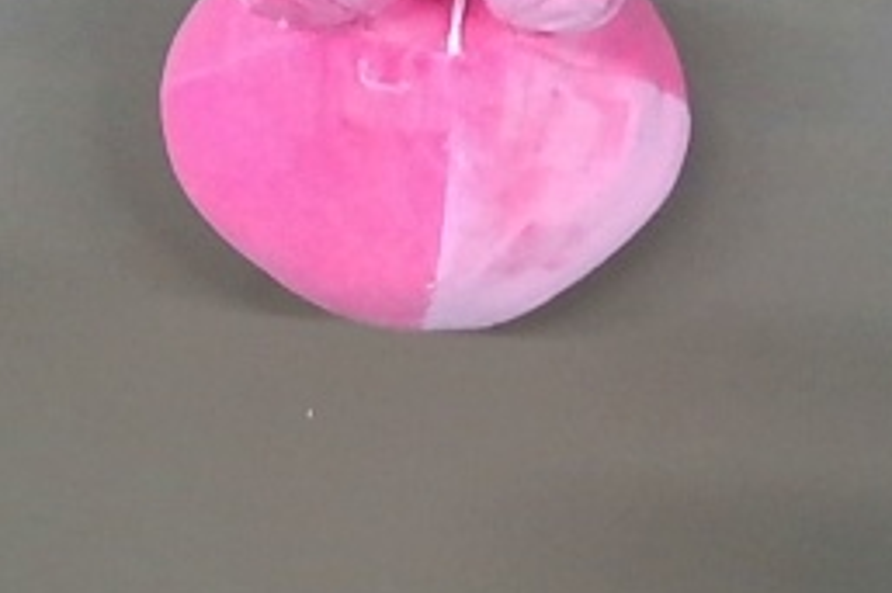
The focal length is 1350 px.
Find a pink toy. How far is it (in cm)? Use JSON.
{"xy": [425, 112], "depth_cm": 41.0}
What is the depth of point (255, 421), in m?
0.57
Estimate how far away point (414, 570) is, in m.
0.58
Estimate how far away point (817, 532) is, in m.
0.58
